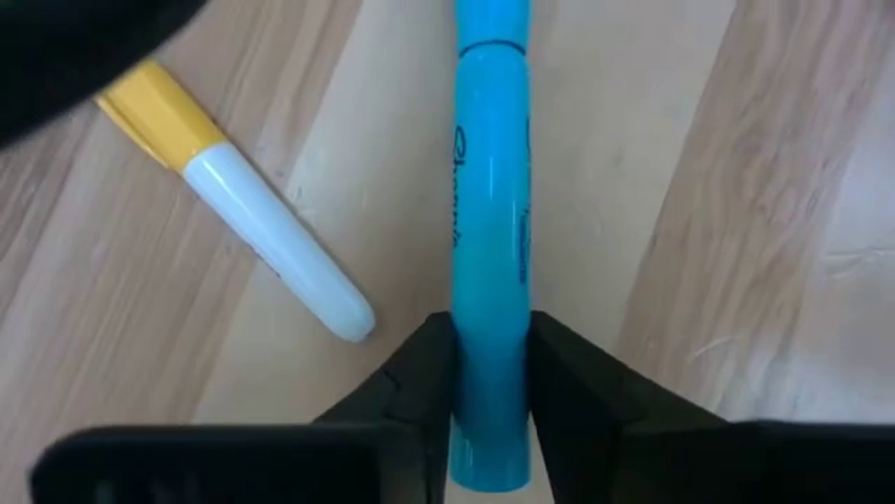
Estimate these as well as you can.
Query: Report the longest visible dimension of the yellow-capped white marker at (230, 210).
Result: My estimate is 6.7 cm.
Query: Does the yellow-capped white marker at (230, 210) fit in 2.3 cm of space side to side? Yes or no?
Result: yes
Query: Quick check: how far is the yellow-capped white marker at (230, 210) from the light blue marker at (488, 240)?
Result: Estimated: 5.1 cm.
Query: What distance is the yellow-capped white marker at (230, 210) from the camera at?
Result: About 8.8 cm.
